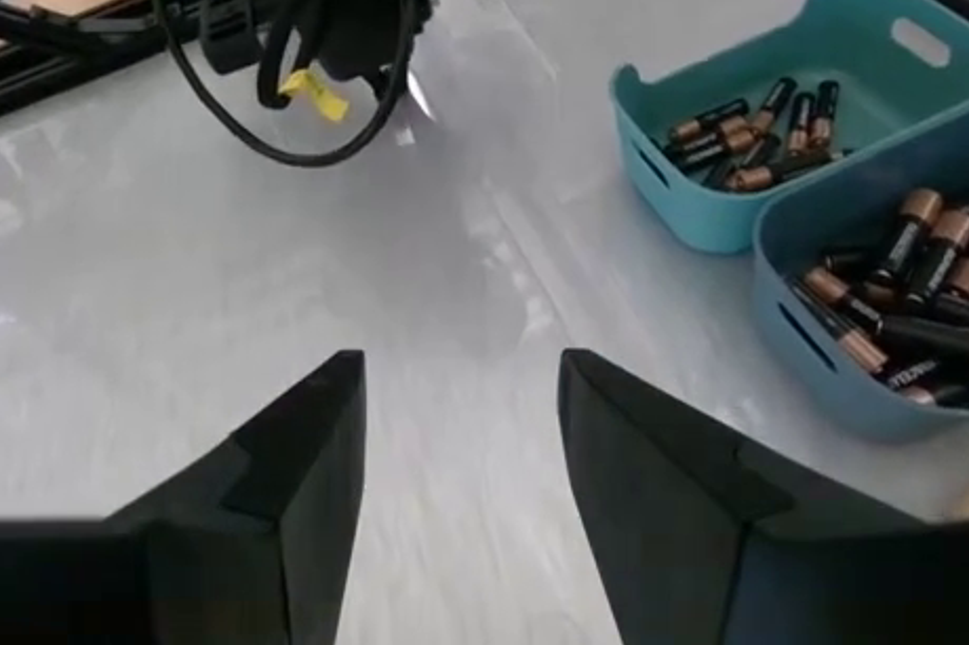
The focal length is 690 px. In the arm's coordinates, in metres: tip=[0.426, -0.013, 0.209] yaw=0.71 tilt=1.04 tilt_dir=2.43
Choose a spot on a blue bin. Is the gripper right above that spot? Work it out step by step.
Blue bin: at (932, 294)
Where the gripper would land: (562, 624)
Error right in the picture ~ 0.166 m
Error up in the picture ~ 0.108 m
Picture right, in the arm's axes = (cos(yaw), sin(yaw)) = (cos(0.71), sin(0.71)) = (0.758, 0.652)
Picture up, in the arm's axes = (-sin(yaw), cos(yaw)) = (-0.652, 0.758)
Move = error right * picture right + error up * picture up = 0.166 * (0.758, 0.652) + 0.108 * (-0.652, 0.758) = (0.055, 0.190) m
Goal = tip + move = (0.426, -0.013) + (0.055, 0.190) = (0.481, 0.177) m
Length of the move = sqrt(0.055**2 + 0.190**2) = 0.198 m
Lined up (within 0.02 m)? 0.198 >= 0.02, so no
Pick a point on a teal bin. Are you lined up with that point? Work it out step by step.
Teal bin: at (805, 93)
Where the gripper would land: (562, 624)
Error right in the picture ~ 0.165 m
Error up in the picture ~ 0.244 m
Picture right, in the arm's axes = (cos(yaw), sin(yaw)) = (cos(0.71), sin(0.71)) = (0.758, 0.652)
Picture up, in the arm's axes = (-sin(yaw), cos(yaw)) = (-0.652, 0.758)
Move = error right * picture right + error up * picture up = 0.165 * (0.758, 0.652) + 0.244 * (-0.652, 0.758) = (-0.034, 0.293) m
Goal = tip + move = (0.426, -0.013) + (-0.034, 0.293) = (0.392, 0.280) m
Length of the move = sqrt((-0.034)**2 + 0.293**2) = 0.295 m
Lined up (within 0.02 m)? 0.295 >= 0.02, so no
